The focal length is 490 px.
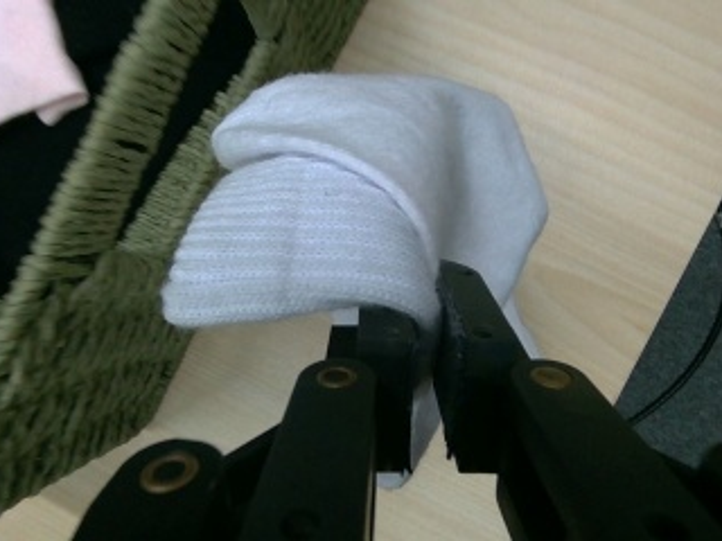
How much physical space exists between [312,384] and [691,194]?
213mm

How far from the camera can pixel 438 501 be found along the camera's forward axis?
8.74 inches

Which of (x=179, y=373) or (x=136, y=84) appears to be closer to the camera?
(x=136, y=84)

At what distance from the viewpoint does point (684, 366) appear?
833mm

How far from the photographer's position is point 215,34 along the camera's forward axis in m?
0.221

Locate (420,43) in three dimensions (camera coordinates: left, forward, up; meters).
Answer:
(-0.027, 0.221, 0.103)

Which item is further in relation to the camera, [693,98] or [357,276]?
[693,98]

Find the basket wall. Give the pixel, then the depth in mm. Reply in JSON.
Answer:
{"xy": [89, 280], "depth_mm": 131}

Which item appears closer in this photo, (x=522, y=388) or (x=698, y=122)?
(x=522, y=388)

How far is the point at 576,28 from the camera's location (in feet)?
0.706

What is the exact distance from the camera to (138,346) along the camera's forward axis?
183mm

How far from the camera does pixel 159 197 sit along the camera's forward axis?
230mm

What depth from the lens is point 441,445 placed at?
22.1 centimetres

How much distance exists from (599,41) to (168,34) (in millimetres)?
187

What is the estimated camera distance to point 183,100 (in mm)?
225

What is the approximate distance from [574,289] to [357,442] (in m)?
0.184

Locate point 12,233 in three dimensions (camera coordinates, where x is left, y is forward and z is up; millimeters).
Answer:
(160, 228, 17)

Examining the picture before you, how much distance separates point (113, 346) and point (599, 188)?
0.204 metres

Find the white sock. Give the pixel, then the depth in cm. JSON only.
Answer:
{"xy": [371, 226], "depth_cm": 9.2}
